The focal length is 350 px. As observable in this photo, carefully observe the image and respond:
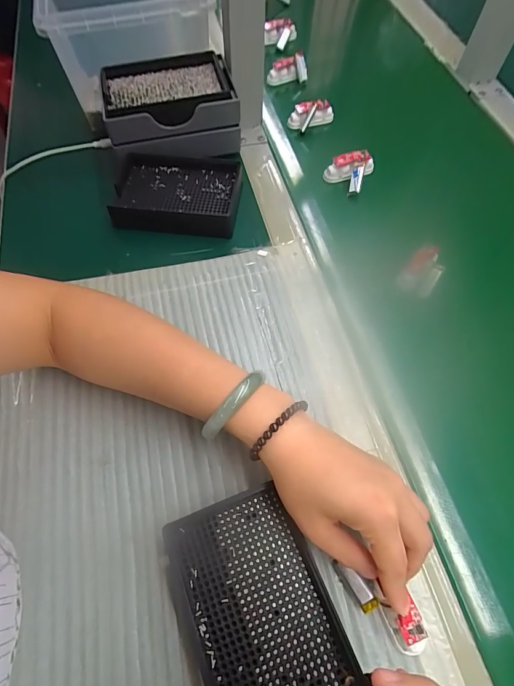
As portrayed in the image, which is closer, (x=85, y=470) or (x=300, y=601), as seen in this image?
(x=300, y=601)

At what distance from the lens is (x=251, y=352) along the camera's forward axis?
0.33 m

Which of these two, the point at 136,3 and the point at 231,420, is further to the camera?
the point at 136,3

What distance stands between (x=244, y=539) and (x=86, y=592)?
120mm

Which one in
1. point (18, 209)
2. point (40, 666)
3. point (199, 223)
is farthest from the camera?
point (18, 209)

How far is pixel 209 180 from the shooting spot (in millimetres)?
433

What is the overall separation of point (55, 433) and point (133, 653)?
178 millimetres

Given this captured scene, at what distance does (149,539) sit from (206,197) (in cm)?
36.0

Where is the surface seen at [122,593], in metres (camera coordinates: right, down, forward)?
(-0.097, 0.181, 0.231)

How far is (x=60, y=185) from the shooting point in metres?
0.45

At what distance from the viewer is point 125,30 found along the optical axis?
419 mm

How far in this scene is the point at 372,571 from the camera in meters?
0.22

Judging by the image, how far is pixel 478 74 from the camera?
56.1 centimetres

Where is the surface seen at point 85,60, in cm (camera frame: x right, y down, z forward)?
(-21.1, -33.7, 45.9)

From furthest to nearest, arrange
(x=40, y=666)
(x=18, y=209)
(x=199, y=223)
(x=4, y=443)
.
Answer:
(x=18, y=209)
(x=199, y=223)
(x=4, y=443)
(x=40, y=666)

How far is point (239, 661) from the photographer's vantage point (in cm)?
20.2

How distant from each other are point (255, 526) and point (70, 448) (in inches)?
6.59

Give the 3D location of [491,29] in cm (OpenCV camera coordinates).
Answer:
(30.2, -40.1, 52.3)

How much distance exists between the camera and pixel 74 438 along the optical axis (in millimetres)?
287

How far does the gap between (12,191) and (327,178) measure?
0.40m

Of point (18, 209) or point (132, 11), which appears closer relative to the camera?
point (132, 11)

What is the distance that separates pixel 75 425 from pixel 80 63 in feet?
1.49

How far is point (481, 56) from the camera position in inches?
21.41
